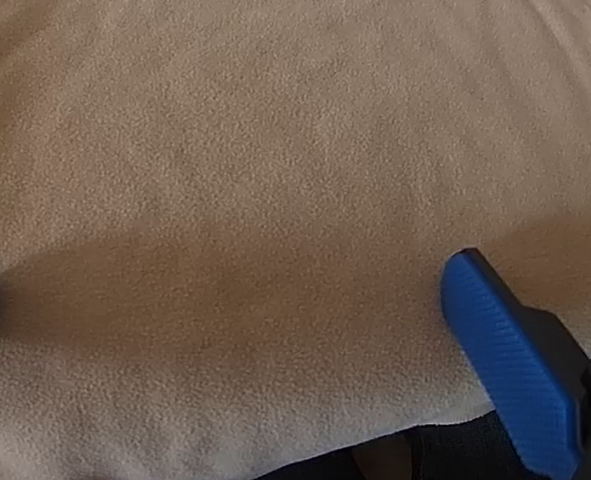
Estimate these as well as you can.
Looking at this photo, is the spot at (212, 17) farther from the camera than the spot at (471, 345)? Return a boolean.
Answer: True
Looking at this photo, what's the depth of the spot at (238, 377)? Say it as you would aloud.
Answer: Eleven centimetres.
How much distance separates the camera from the spot at (219, 441)? Say it as you would aloud.
Answer: Ten centimetres.
Based on this photo, what's the distance between the spot at (466, 370) and the spot at (66, 139)? Say it as you would aloud.
Answer: Eleven centimetres.
Could you estimate how far the spot at (160, 322) is from the camera? Say it as you would aloud.
Answer: Eleven centimetres.
The spot at (466, 370) is how far from the camera? Say it as you would aloud.
Answer: Eleven centimetres.
